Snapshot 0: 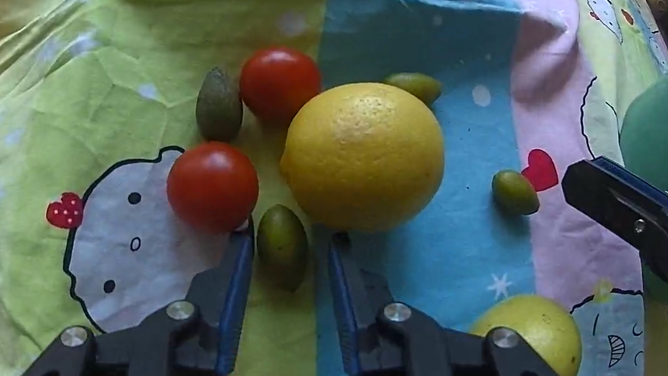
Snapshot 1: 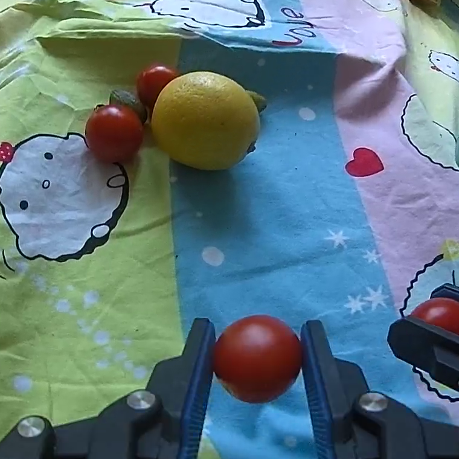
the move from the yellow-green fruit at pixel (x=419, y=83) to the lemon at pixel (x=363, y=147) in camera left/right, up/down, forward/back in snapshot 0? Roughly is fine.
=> Left 4 centimetres, then down 3 centimetres, then back 5 centimetres.
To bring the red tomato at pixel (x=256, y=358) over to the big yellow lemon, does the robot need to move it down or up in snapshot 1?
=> Up.
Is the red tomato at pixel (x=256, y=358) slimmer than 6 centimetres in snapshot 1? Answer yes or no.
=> Yes.
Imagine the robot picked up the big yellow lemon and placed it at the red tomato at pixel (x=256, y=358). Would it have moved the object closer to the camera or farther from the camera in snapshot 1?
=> Closer.
